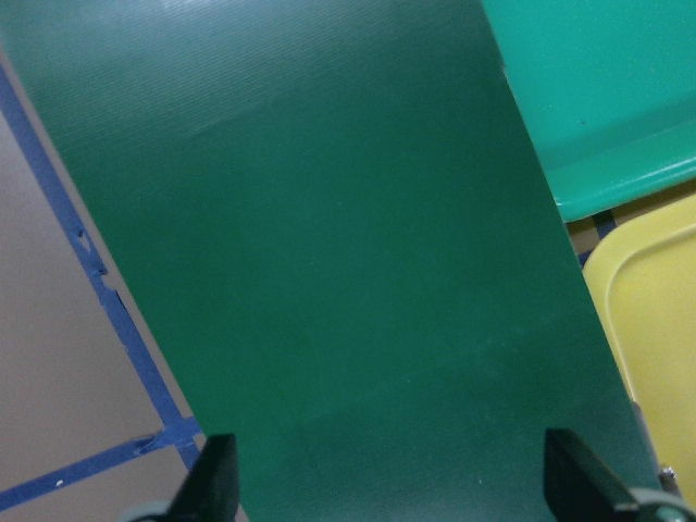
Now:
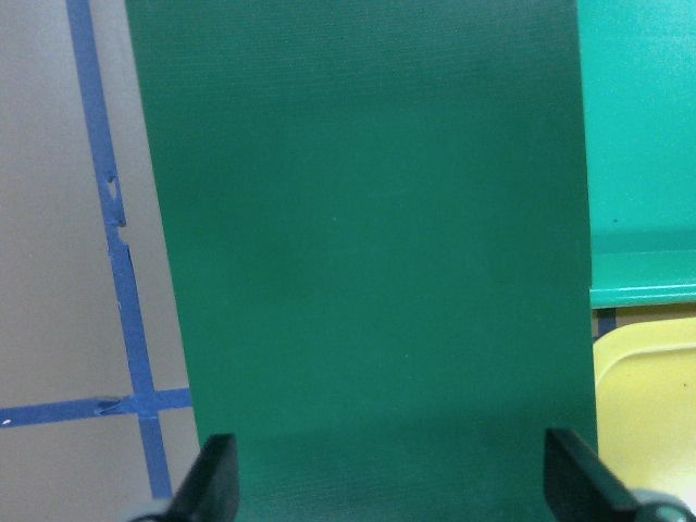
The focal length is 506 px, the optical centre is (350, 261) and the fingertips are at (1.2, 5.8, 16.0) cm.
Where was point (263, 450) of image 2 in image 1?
[270, 445]
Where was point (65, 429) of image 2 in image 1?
[113, 475]
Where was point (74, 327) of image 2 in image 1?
[91, 380]
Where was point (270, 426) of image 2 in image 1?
[279, 423]
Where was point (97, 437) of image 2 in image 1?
[144, 475]
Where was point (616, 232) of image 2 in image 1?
[587, 133]
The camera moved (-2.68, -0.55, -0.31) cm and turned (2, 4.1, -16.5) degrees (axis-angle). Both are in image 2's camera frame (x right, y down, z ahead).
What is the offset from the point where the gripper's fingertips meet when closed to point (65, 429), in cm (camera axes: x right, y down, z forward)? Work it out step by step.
Match in image 1: (113, 475)
Lens distortion: small
Corrected for the turn = (113, 475) rotated by (-2, -4.1, 16.5) degrees = (7, 419)
Disparity in x = 7 - 65 = -58 px
Pixels from centre = 7 - 350 = -343 px
Depth = (focal length · move right - pixels from centre · move ahead) / disparity = (506 · (-2.68) - (-343) · (-0.31)) / (-58) = (-1356.08 - 106.33) / (-58) = -1462.41 / (-58) = 25.2 cm
Right of the camera = (x - centre x) · depth / focal length = (65 - 350) · 25.2 / 506 = -14.2 cm
Down from the camera = (y - centre y) · depth / focal length = (429 - 261) · 25.2 / 506 = 8.4 cm
Offset = (right, down, depth) - fingertips = (-14.2, 8.4, 25.2) - (1.2, 5.8, 16.0) = (-15.4, 2.6, 9.2) cm
Between the fingers? no
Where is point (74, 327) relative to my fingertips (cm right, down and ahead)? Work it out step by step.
Match in image 1: (91, 380)
Lens distortion: small
Corrected for the turn = (91, 380) rotated by (-2, -4.1, 16.5) degrees = (15, 316)
Disparity in x = 15 - 74 = -59 px
Pixels from centre = 15 - 350 = -335 px
Depth = (focal length · move right - pixels from centre · move ahead) / disparity = (506 · (-2.68) - (-335) · (-0.31)) / (-59) = (-1356.08 - 103.85) / (-59) = -1459.93 / (-59) = 24.7 cm
Right of the camera = (x - centre x) · depth / focal length = (74 - 350) · 24.7 / 506 = -13.5 cm
Down from the camera = (y - centre y) · depth / focal length = (327 - 261) · 24.7 / 506 = 3.2 cm
Offset = (right, down, depth) - fingertips = (-13.5, 3.2, 24.7) - (1.2, 5.8, 16.0) = (-14.7, -2.6, 8.7) cm
Between the fingers? no
